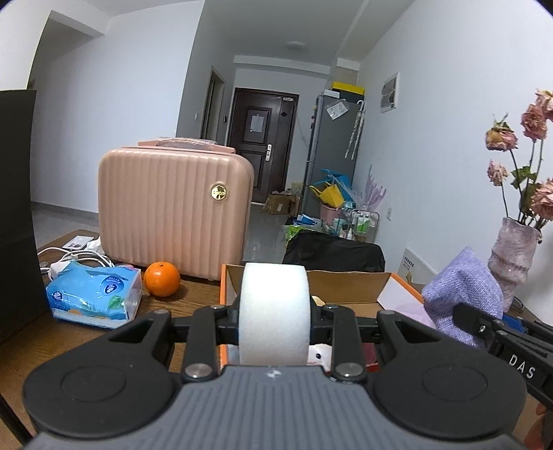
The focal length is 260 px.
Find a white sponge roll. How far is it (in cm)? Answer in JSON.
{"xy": [273, 312], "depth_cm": 10.0}
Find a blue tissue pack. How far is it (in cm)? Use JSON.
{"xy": [93, 294], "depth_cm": 28.4}
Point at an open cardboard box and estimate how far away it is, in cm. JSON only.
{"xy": [349, 287], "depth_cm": 46.5}
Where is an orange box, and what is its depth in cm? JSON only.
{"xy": [400, 283], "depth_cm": 44.2}
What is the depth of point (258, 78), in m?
4.134
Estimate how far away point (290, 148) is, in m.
4.562
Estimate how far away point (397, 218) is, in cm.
167.7
